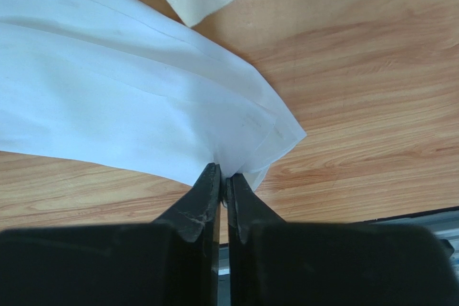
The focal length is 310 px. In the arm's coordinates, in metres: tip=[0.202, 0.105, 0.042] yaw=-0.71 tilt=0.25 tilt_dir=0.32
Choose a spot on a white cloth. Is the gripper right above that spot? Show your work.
White cloth: at (70, 76)
Where the gripper would land: (218, 134)
Offset right in the image ≈ -0.067 m
Offset up in the image ≈ 0.043 m
Image right, in the arm's axes = (cos(yaw), sin(yaw)) = (cos(-0.71), sin(-0.71)) = (0.758, -0.652)
Image up, in the arm's axes = (-sin(yaw), cos(yaw)) = (0.652, 0.758)
Move = offset right · image right + offset up · image up = -0.067 · (0.758, -0.652) + 0.043 · (0.652, 0.758) = (-0.023, 0.076) m
New position = tip + move = (0.202, 0.105) + (-0.023, 0.076) = (0.179, 0.181) m
Length of the move = √((-0.023)² + 0.076²) = 0.079 m
Lined up (within 0.02 m)? 0.079 ≥ 0.02, so no
